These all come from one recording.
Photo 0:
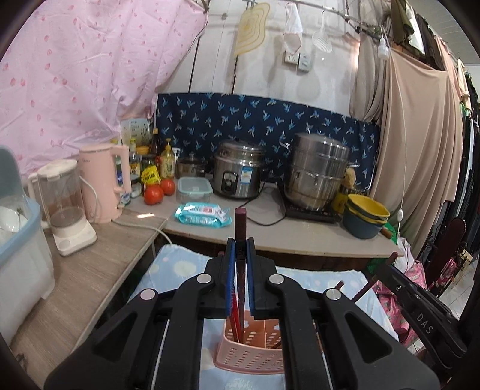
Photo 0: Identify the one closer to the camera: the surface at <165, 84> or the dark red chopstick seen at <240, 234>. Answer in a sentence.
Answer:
Weighing the surface at <165, 84> against the dark red chopstick seen at <240, 234> for camera distance, the nearer is the dark red chopstick seen at <240, 234>.
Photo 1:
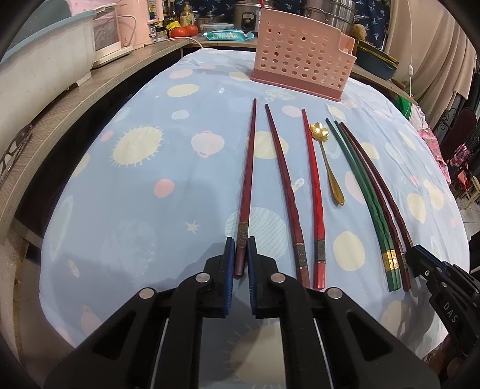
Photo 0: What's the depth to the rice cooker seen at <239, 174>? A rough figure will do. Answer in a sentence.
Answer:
The z-distance from the camera to the rice cooker seen at <239, 174> is 82 cm.
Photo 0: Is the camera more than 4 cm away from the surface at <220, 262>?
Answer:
yes
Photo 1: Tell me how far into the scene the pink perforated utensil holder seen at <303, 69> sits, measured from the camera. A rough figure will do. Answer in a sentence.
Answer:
Measured from the camera, the pink perforated utensil holder seen at <303, 69> is 26 cm away.
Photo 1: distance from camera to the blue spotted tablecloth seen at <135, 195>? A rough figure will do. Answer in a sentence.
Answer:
The camera sees the blue spotted tablecloth seen at <135, 195> at a depth of 15 cm.
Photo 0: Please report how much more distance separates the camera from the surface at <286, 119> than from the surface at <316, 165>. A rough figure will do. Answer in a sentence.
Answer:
Taking the surface at <316, 165> as the reference, the surface at <286, 119> is farther away by 27 cm.
